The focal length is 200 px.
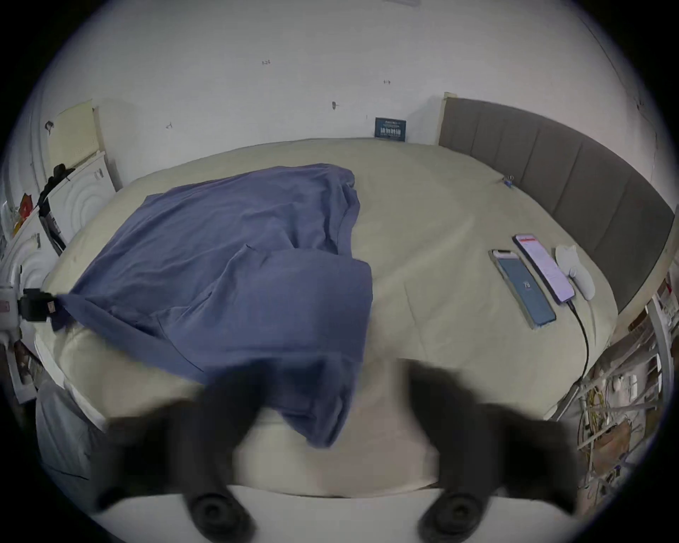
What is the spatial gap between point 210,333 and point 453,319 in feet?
0.868

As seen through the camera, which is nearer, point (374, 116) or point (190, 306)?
point (190, 306)

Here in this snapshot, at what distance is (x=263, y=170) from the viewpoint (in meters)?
0.407

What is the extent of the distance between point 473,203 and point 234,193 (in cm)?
50.9

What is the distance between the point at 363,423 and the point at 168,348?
0.773 ft

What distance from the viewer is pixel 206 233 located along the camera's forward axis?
0.910 feet

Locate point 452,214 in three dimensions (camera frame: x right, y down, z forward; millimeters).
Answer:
(207, -106, 321)

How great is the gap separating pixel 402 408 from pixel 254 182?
1.490 feet

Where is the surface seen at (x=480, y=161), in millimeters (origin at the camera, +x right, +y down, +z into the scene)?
(550, -432, 579)

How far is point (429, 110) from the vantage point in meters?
0.801

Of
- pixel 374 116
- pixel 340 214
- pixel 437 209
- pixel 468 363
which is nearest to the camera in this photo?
pixel 468 363

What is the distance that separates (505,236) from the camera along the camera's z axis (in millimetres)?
288

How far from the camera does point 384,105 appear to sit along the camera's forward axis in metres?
0.797

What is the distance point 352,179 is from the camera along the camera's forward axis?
366 millimetres

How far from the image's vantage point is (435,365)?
0.508ft

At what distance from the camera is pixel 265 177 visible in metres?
0.385

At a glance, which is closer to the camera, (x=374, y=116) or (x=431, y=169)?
(x=431, y=169)

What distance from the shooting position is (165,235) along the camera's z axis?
0.281 metres

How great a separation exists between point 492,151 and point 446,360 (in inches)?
30.62

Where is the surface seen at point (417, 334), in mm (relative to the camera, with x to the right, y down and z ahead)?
(75, 59, 176)

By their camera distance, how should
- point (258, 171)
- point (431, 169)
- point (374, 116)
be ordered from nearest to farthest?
point (258, 171)
point (431, 169)
point (374, 116)

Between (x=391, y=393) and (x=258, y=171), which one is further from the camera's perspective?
(x=258, y=171)

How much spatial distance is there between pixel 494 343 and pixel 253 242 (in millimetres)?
321
